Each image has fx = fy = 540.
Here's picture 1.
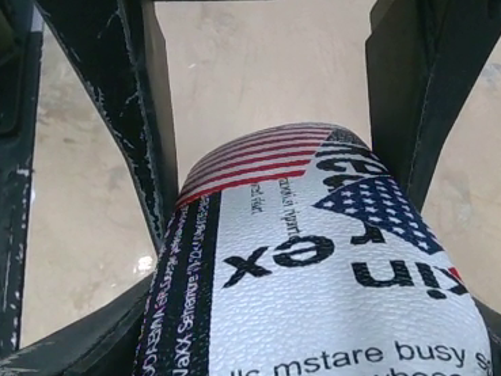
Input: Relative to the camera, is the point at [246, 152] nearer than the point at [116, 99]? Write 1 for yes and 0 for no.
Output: 0
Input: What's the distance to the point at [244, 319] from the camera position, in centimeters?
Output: 8.6
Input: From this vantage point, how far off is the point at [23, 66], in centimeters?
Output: 52.4
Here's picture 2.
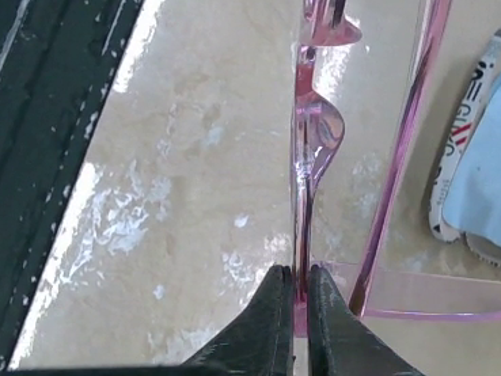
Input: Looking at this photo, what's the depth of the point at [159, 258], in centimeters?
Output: 35.4
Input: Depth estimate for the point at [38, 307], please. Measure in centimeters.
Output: 34.0
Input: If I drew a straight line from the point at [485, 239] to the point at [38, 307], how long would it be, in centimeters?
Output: 30.3
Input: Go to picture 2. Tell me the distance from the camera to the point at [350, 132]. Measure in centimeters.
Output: 38.1
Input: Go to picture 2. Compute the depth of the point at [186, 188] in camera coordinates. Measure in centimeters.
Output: 36.1
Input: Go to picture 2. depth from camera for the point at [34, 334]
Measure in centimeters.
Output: 33.9
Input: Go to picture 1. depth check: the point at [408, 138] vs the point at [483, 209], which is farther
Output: point at [483, 209]
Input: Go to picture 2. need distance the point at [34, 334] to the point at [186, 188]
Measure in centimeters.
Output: 13.0
